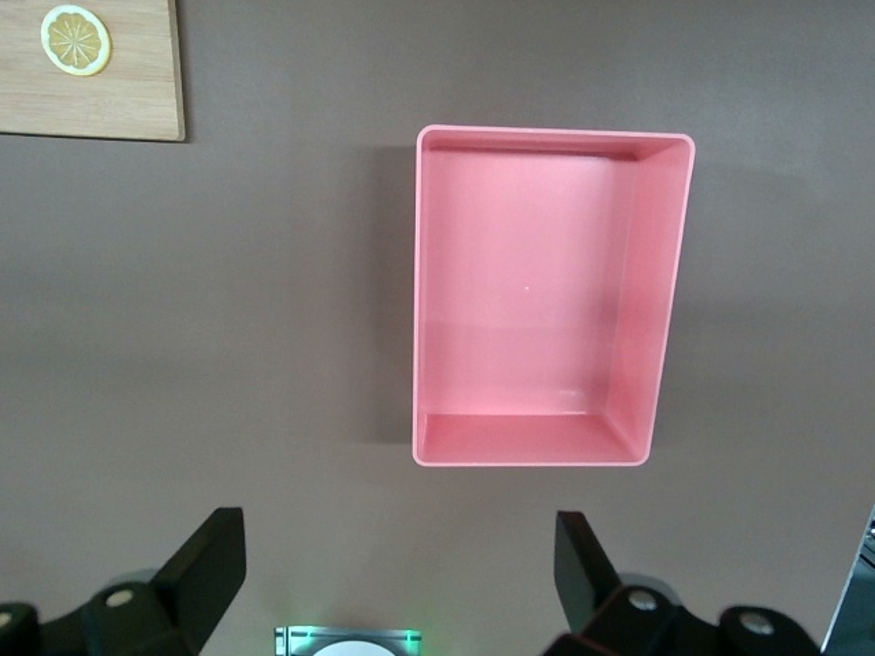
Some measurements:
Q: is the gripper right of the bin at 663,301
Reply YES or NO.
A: NO
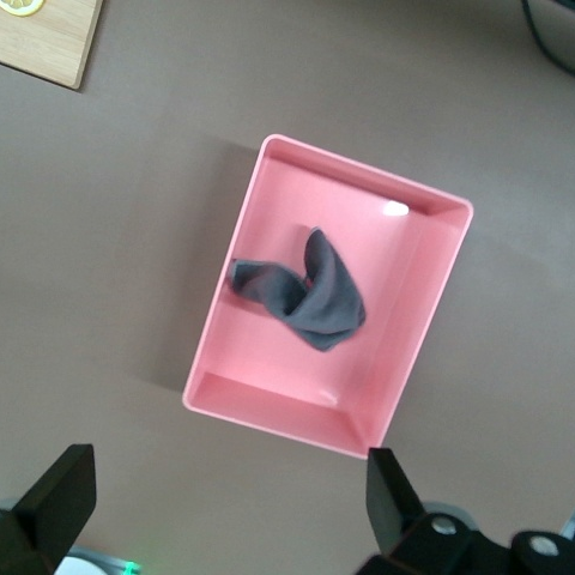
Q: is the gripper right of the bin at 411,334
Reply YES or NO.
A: NO
